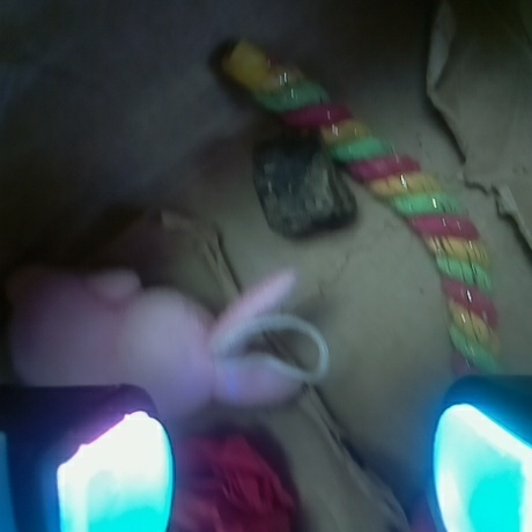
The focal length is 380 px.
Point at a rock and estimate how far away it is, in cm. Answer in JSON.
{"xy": [303, 191], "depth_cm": 12.7}
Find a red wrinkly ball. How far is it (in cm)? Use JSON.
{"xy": [242, 492], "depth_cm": 12.1}
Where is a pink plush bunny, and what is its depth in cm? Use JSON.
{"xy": [132, 335], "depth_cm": 10.7}
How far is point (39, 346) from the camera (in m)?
0.110
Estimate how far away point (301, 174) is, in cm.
12.7
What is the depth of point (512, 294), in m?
0.154
